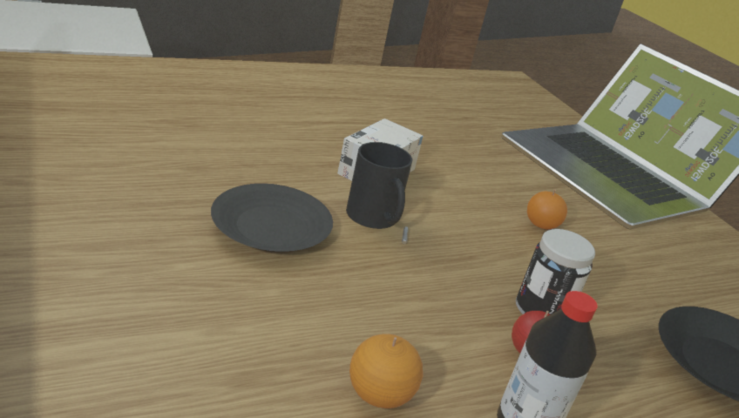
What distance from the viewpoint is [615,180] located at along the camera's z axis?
1.27 metres

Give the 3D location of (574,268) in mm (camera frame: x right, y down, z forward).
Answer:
(248, 72, 831)

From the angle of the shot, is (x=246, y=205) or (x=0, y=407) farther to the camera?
(x=246, y=205)

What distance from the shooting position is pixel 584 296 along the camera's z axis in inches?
25.79

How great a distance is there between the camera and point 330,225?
943 mm

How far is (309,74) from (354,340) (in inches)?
31.62

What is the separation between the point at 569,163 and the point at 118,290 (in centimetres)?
85.5

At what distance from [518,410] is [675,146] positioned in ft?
2.73

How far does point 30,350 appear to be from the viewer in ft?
2.26

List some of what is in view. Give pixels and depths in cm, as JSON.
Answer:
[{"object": "jar", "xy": [555, 271], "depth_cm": 83.2}, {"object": "bottle", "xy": [552, 362], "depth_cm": 65.1}]

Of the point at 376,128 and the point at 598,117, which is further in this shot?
the point at 598,117

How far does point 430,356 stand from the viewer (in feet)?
2.60

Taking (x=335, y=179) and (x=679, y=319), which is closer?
(x=679, y=319)

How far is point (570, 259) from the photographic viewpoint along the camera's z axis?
2.697 ft

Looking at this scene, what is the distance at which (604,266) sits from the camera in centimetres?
103.2

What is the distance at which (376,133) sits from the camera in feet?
3.66

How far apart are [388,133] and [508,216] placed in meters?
0.24

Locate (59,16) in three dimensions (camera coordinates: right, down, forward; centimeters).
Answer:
(-81.5, -50.8, 181.3)
